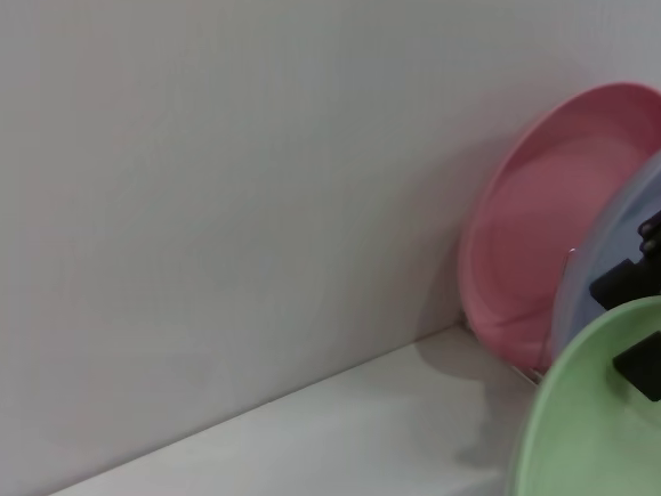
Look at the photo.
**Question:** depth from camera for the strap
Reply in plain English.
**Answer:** I can't see the strap here.

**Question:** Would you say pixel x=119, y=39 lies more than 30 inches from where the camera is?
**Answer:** nope

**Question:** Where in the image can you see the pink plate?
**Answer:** x=561, y=226

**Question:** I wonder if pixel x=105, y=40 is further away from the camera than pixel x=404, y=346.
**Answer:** nope

